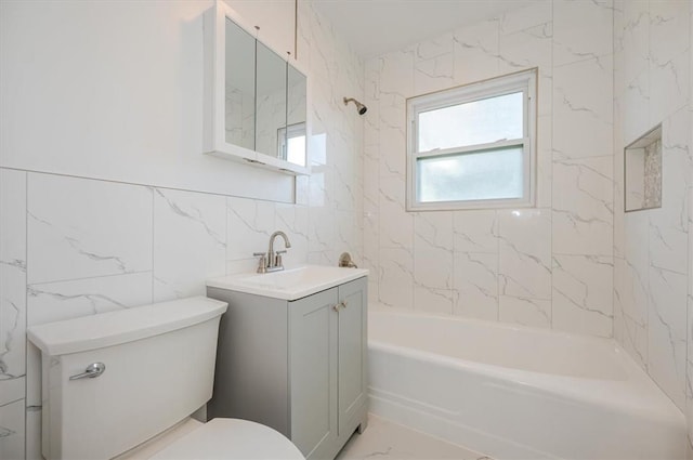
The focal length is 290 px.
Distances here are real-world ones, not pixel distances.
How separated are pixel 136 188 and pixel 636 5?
2.43 metres

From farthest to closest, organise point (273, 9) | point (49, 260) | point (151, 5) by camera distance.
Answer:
point (273, 9) → point (151, 5) → point (49, 260)

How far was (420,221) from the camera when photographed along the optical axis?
234 cm

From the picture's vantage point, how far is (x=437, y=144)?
2.36 metres

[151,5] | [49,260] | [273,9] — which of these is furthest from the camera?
[273,9]

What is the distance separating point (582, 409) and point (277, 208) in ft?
5.58

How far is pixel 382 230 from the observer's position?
2.51 meters

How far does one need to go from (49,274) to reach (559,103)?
8.71ft

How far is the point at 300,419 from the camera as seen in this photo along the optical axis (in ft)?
3.50

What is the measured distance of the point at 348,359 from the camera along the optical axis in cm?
137

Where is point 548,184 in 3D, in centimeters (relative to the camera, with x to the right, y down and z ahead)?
(134, -30, 191)

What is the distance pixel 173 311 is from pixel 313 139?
4.59 feet

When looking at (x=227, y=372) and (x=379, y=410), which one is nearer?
(x=227, y=372)

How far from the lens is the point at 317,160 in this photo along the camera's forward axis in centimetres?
203

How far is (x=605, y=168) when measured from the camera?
1760 mm

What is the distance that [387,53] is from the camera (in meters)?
2.48

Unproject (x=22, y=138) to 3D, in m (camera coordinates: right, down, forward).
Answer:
(-0.89, -0.25, 0.79)

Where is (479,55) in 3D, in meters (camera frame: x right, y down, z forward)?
(0.97, -1.28, 2.11)

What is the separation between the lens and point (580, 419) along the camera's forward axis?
1.20 meters

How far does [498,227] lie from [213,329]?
1.90 meters

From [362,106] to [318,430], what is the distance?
7.25 ft

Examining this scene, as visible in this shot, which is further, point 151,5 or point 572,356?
point 572,356

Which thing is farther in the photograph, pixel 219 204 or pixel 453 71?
pixel 453 71
